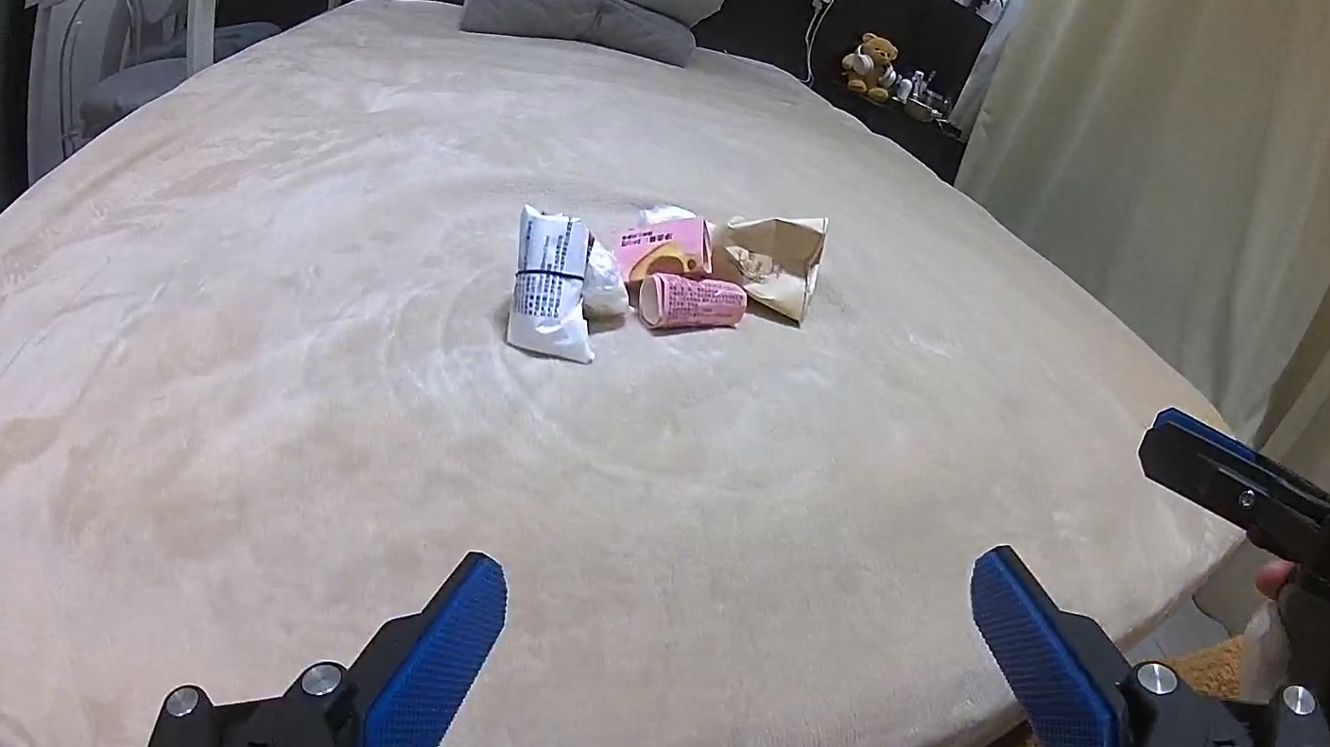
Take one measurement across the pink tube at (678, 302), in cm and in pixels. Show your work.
True size ≈ 7.0 cm
Endpoints: (636, 302), (746, 302)
Size in pixels = 746 - 636 = 110 px
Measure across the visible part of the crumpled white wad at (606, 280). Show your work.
True size ≈ 4.1 cm
Endpoints: (606, 247), (606, 317)
Size in pixels = 317 - 247 = 70 px
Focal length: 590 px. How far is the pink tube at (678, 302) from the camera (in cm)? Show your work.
Distance = focal length * true size / size in pixels = 590 * 7.0 / 110 = 37.5 cm
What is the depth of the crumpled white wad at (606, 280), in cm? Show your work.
Distance = focal length * true size / size in pixels = 590 * 4.1 / 70 = 34.6 cm
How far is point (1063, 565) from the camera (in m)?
0.322
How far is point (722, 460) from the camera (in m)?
0.273
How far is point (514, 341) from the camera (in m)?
0.289
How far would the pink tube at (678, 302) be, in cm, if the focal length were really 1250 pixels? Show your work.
Distance = focal length * true size / size in pixels = 1250 * 7.0 / 110 = 79.5 cm
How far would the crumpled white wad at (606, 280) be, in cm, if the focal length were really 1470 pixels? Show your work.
Distance = focal length * true size / size in pixels = 1470 * 4.1 / 70 = 86.1 cm
